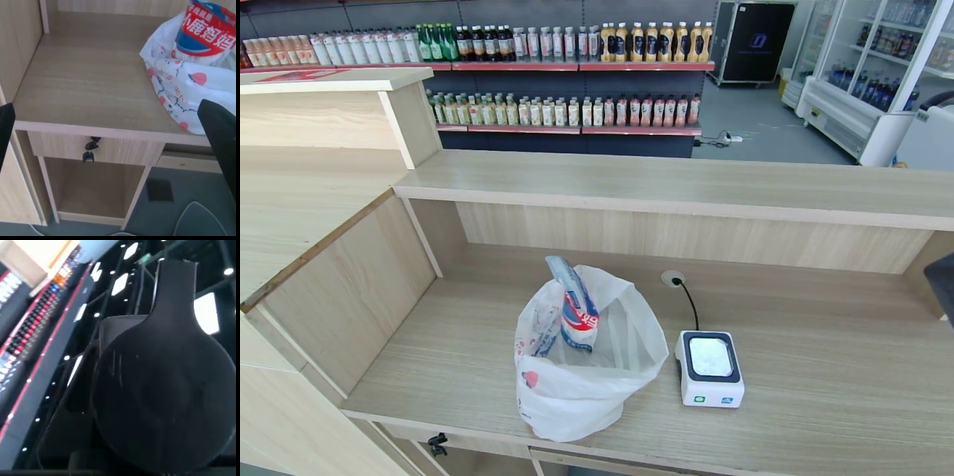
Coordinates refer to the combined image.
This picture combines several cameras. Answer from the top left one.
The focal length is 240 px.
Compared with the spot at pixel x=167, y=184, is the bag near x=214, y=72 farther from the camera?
no

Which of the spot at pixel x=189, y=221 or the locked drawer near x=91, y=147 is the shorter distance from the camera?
Looks like the locked drawer near x=91, y=147.

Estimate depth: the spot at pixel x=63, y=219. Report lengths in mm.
Somewhere near 946 millimetres.

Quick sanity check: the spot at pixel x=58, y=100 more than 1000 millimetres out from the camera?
no

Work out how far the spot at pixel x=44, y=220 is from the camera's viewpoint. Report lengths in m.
I'd estimate 0.873 metres.

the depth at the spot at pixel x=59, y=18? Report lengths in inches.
I'd say 26.8 inches.

